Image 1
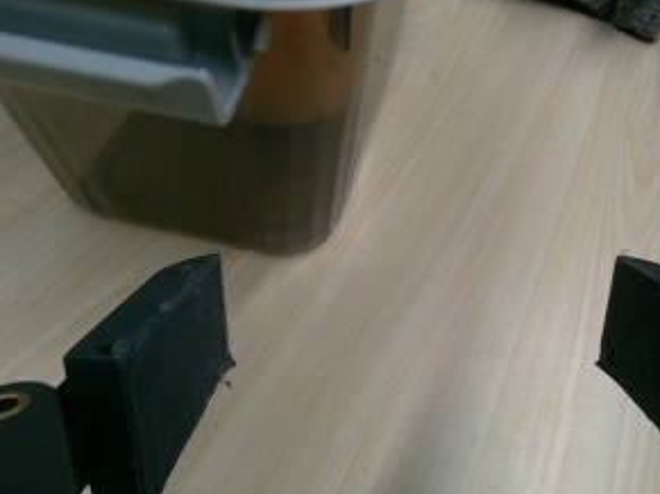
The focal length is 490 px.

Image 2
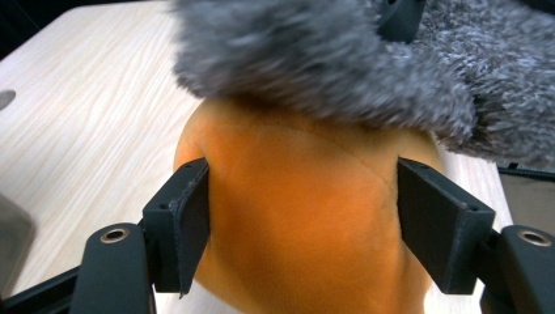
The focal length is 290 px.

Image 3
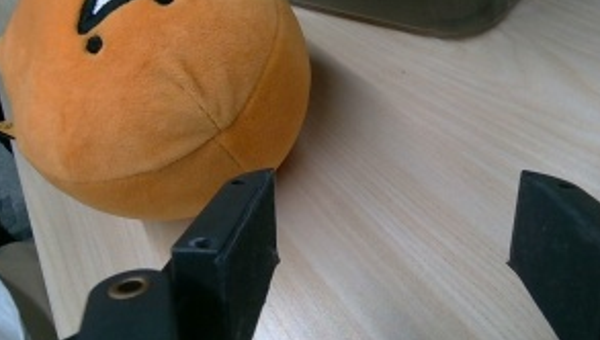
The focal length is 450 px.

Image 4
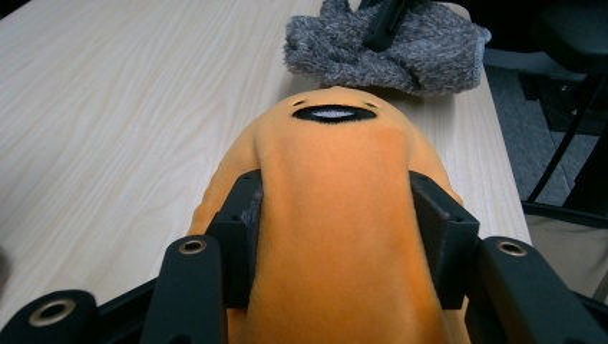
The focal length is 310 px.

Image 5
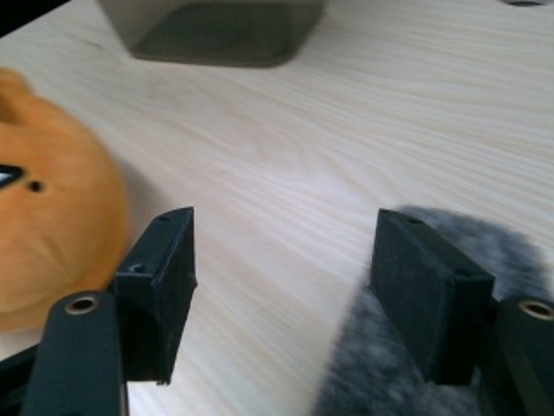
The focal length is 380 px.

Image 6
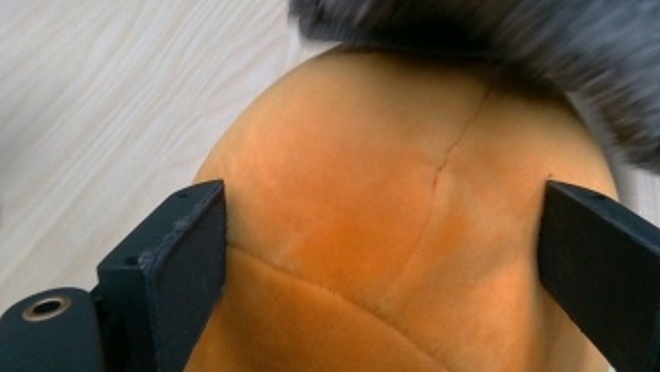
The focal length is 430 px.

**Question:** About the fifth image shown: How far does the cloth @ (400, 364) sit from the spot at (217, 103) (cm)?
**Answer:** A string stretched from the spot at (217, 103) to the cloth @ (400, 364) would measure 24.3 cm.

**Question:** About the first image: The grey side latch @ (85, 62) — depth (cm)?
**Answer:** The scene depth at the grey side latch @ (85, 62) is 10.9 cm.

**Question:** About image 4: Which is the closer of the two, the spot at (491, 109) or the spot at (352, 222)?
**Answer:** Of the spot at (491, 109) and the spot at (352, 222), the lower depth value goes to the spot at (352, 222).

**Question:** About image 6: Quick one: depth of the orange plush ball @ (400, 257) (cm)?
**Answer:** The distance between the camera and the orange plush ball @ (400, 257) comes out to 8.3 cm.

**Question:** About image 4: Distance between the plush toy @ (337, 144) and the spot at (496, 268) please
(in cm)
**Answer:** The plush toy @ (337, 144) and the spot at (496, 268) are 5.4 cm apart.

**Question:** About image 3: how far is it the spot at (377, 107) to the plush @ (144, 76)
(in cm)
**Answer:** As the crow flies, the spot at (377, 107) to the plush @ (144, 76) is 11.4 cm.

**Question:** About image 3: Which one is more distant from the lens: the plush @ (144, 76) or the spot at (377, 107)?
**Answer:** Between the plush @ (144, 76) and the spot at (377, 107), the more distant from the lens is the spot at (377, 107).

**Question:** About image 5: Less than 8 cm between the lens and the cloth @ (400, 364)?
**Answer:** no

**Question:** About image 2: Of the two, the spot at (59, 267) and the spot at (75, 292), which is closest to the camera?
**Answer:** For the spot at (59, 267) versus the spot at (75, 292), closer to the camera is the spot at (75, 292).

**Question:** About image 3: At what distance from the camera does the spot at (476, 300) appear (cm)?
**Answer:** The spot at (476, 300) lies at roughly 14.9 cm from the camera.

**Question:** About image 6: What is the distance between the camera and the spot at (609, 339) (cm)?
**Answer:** From the lens, the spot at (609, 339) is about 7.3 cm away.

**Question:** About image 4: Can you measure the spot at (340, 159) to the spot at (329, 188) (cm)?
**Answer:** The direct distance between the spot at (340, 159) and the spot at (329, 188) works out to 1.1 cm.

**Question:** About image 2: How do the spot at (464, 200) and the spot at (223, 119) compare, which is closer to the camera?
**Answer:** Looking at the spot at (464, 200) and the spot at (223, 119), what sits nearer the lens is the spot at (464, 200).

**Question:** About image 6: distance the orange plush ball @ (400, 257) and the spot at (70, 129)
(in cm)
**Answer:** The actual distance between the orange plush ball @ (400, 257) and the spot at (70, 129) is close to 23.6 cm.

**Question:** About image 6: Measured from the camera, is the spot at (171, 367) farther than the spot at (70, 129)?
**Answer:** no

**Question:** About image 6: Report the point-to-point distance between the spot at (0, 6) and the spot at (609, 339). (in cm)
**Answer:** The estimated distance from the spot at (609, 339) to the spot at (0, 6) is 43.8 cm.

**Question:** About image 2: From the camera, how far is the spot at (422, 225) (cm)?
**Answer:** The spot at (422, 225) sits 7.8 cm from the camera.

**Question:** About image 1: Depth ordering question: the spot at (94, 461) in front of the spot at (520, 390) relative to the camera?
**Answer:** yes

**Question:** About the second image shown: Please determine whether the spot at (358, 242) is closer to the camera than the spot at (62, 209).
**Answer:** yes

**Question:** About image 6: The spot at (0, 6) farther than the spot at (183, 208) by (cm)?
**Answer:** How much farther the spot at (0, 6) is than the spot at (183, 208) from the camera: 25.9 cm.

